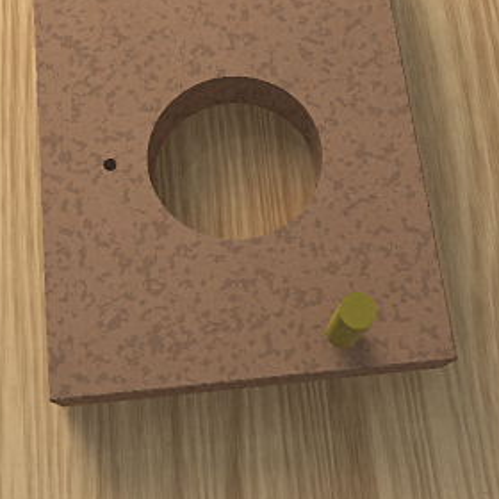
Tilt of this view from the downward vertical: 16°
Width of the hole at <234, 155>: 0.05 m
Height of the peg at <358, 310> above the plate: 0.03 m
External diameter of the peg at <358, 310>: 0.01 m
